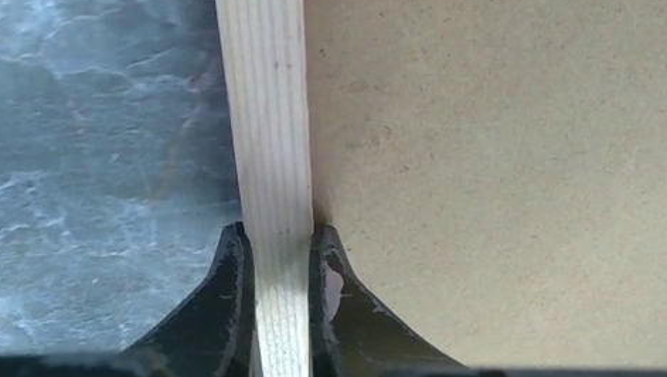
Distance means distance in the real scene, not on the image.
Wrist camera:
Question: Compute the norm of the vector from pixel (180, 89) to pixel (333, 85). Answer in a sentence.
Answer: The distance from pixel (180, 89) to pixel (333, 85) is 3.4 centimetres.

Question: Give the depth of pixel (14, 43) relative to the camera. Answer in a sentence.
Answer: The scene depth at pixel (14, 43) is 11.9 centimetres.

Question: Tell me the distance between the camera and pixel (180, 89). Answer in a sentence.
Answer: The depth of pixel (180, 89) is 13.1 centimetres.

Question: Please report the distance between the lens and pixel (325, 318). Answer in a sentence.
Answer: Pixel (325, 318) is at a depth of 9.1 centimetres.

Question: Using depth, how far is pixel (325, 318) from pixel (14, 43)? Answer in a sentence.
Answer: The Euclidean distance from pixel (325, 318) to pixel (14, 43) measures 8.4 centimetres.

Question: Pixel (333, 85) is how far from the camera? Answer in a sentence.
Answer: The scene depth at pixel (333, 85) is 13.8 centimetres.

Question: What's the camera's distance to pixel (477, 72)? Answer in a sentence.
Answer: The scene depth at pixel (477, 72) is 14.3 centimetres.

Question: Camera-to-pixel (24, 108) range? Answer in a sentence.
Answer: Pixel (24, 108) has a depth from the camera of 12.7 centimetres.

